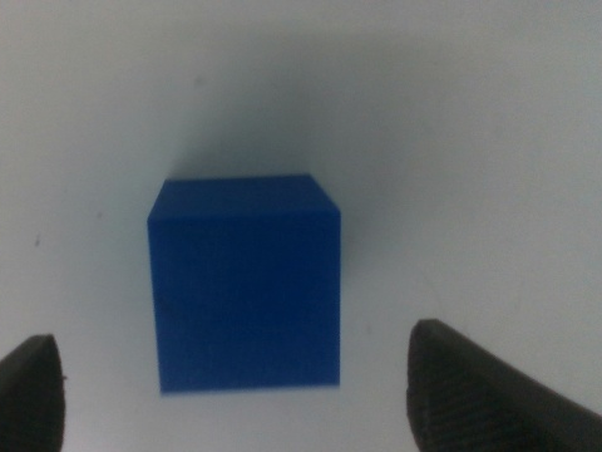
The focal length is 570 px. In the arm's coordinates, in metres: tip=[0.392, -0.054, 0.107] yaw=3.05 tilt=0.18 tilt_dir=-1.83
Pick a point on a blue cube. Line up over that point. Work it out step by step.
Blue cube: pixel (242, 231)
Spot straight below the gripper: (238, 318)
Gap right in the image: about 0.002 m
Gap up in the image: about 0.022 m
Image right, in the arm's axes = (cos(yaw), sin(yaw)) = (cos(3.05), sin(3.05)) = (-0.996, 0.091)
Image up, in the arm's axes = (-sin(yaw), cos(yaw)) = (-0.091, -0.996)
Move = gap right * image right + gap up * image up = 0.002 * (-0.996, 0.091) + 0.022 * (-0.091, -0.996) = (-0.004, -0.022) m
New position = tip + move = (0.392, -0.054) + (-0.004, -0.022) = (0.388, -0.076) m
Distance to move = sqrt((-0.004)^2 + (-0.022)^2) = 0.022 m
Already lined up (within 0.02 m)? 0.022 >= 0.02, so no
